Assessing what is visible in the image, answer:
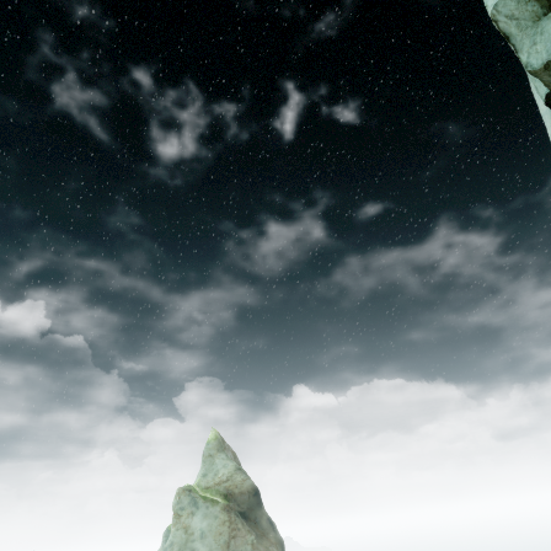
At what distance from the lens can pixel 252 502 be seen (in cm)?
4188

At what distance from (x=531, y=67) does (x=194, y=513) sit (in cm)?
4524

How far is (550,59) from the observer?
229 inches

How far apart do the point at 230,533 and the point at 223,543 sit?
3.48 feet

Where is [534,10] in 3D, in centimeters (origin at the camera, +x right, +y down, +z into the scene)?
(394, -398, 578)

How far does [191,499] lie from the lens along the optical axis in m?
40.6

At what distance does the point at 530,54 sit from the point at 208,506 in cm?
4497

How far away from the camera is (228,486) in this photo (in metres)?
42.1

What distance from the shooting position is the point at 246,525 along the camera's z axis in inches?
1546

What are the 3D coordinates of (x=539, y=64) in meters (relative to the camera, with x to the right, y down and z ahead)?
(4.19, -3.30, 5.98)

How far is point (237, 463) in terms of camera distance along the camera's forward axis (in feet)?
159

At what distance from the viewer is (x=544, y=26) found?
5.76 m

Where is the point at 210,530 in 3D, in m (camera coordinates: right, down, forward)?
(-6.10, 25.33, 38.34)

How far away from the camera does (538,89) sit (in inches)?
300

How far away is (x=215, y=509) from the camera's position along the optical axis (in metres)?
39.9
